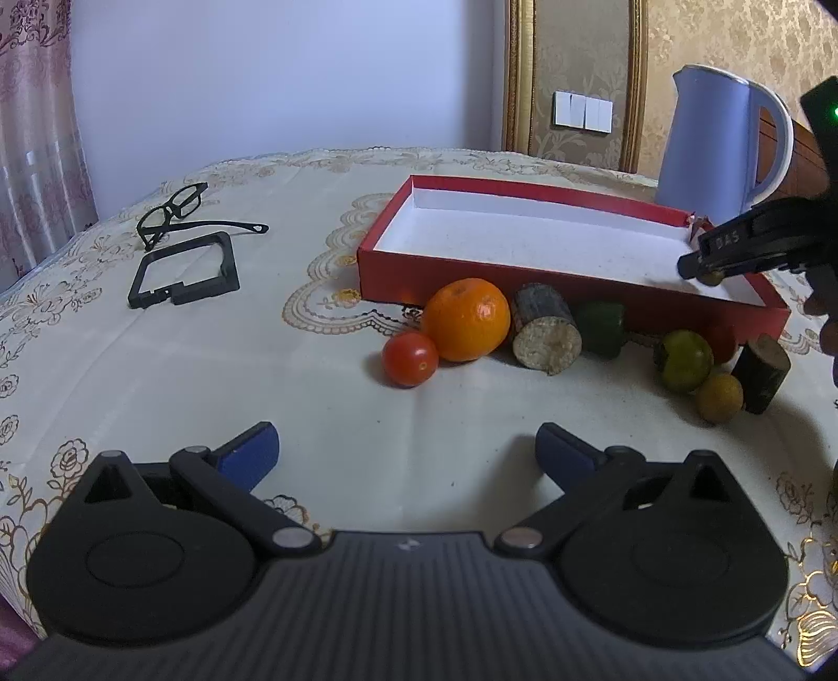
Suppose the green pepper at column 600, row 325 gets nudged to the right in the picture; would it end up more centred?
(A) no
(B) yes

A

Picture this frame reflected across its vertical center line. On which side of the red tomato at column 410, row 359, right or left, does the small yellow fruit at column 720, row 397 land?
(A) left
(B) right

A

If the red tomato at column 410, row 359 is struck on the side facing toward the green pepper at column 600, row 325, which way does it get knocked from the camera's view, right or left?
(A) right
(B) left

B

